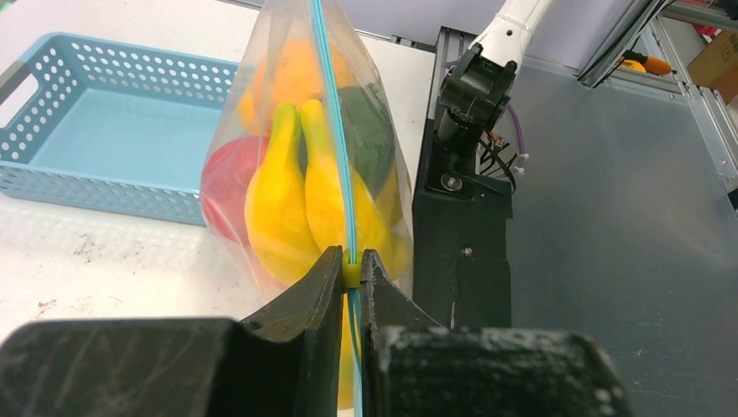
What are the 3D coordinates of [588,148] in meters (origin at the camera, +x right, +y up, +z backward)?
(0.370, 0.109, -0.623)

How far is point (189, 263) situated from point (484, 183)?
1.294 feet

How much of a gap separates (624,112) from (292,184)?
74.8cm

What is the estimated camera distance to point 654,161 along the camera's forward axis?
0.628 metres

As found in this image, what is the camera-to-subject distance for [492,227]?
501 millimetres

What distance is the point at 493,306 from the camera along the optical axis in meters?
0.441

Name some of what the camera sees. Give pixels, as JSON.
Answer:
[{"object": "zip-top bag", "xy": [261, 96]}, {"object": "zipper", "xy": [338, 132]}]

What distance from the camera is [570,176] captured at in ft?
1.902

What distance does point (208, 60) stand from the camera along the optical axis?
0.481 meters

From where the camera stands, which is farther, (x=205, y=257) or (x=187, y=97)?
(x=187, y=97)

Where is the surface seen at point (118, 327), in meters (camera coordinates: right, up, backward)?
(-0.022, -0.010, -0.033)

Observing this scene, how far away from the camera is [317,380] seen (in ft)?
0.215

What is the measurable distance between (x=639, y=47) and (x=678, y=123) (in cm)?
26.3

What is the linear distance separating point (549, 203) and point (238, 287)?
437 mm

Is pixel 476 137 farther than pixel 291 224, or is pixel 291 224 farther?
pixel 476 137

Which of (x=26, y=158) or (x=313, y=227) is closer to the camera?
(x=313, y=227)

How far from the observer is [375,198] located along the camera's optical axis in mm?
183

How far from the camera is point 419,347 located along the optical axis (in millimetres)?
32
